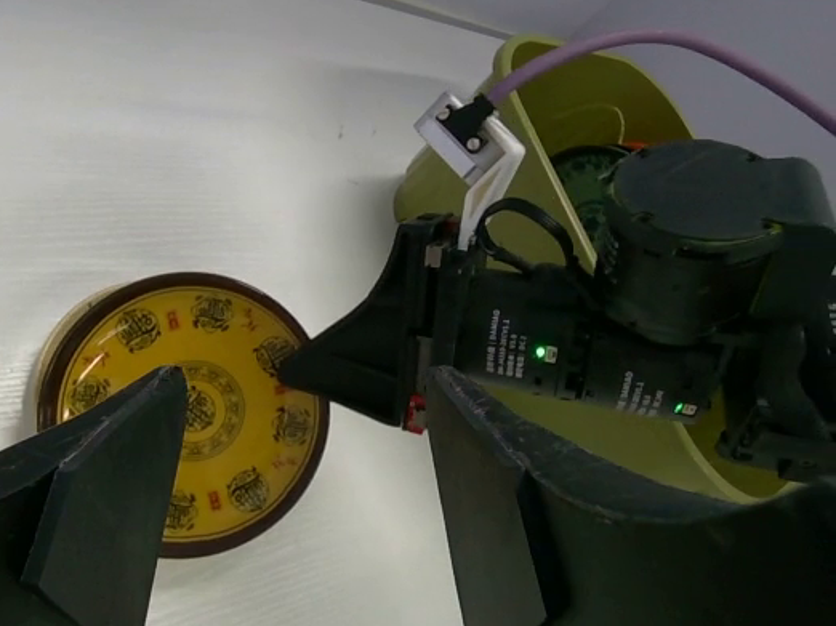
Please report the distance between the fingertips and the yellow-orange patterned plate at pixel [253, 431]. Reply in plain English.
The gap between the jaw tips and the yellow-orange patterned plate at pixel [253, 431] is about 0.215 m.

